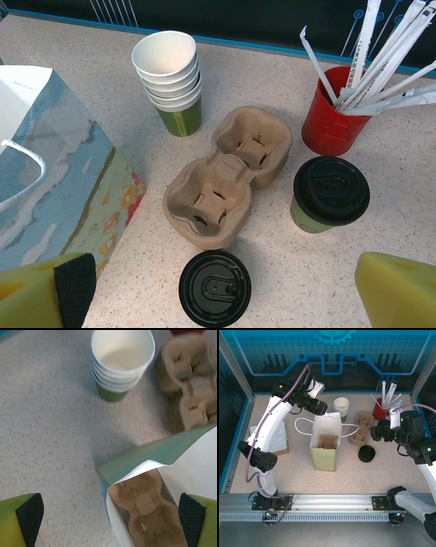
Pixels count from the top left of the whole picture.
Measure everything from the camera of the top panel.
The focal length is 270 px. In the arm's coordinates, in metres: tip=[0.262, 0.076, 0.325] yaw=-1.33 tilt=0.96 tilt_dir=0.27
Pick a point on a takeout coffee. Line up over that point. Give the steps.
Takeout coffee: at (327, 196)
Spot straight below the gripper: (232, 300)
Error right in the picture ~ 0.112 m
Error up in the picture ~ 0.103 m
Picture right, in the arm's axes = (cos(yaw), sin(yaw)) = (cos(-1.33), sin(-1.33)) = (0.238, -0.971)
Picture up, in the arm's axes = (-sin(yaw), cos(yaw)) = (0.971, 0.238)
Move = error right * picture right + error up * picture up = 0.112 * (0.238, -0.971) + 0.103 * (0.971, 0.238) = (0.127, -0.084) m
Target = tip + move = (0.262, 0.076) + (0.127, -0.084) = (0.389, -0.008) m
Distance to move = sqrt(0.127**2 + (-0.084)**2) = 0.152 m
Lined up before moving (within 0.02 m)? 0.152 >= 0.02, so no
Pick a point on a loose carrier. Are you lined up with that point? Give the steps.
Loose carrier: at (225, 184)
Spot straight below the gripper: (232, 300)
Error right in the picture ~ -0.006 m
Error up in the picture ~ 0.143 m
Picture right, in the arm's axes = (cos(yaw), sin(yaw)) = (cos(-1.33), sin(-1.33)) = (0.238, -0.971)
Picture up, in the arm's axes = (-sin(yaw), cos(yaw)) = (0.971, 0.238)
Move = error right * picture right + error up * picture up = -0.006 * (0.238, -0.971) + 0.143 * (0.971, 0.238) = (0.137, 0.040) m
Target = tip + move = (0.262, 0.076) + (0.137, 0.040) = (0.399, 0.116) m
Distance to move = sqrt(0.137**2 + 0.040**2) = 0.143 m
Lined up (within 0.02 m)? 0.143 >= 0.02, so no
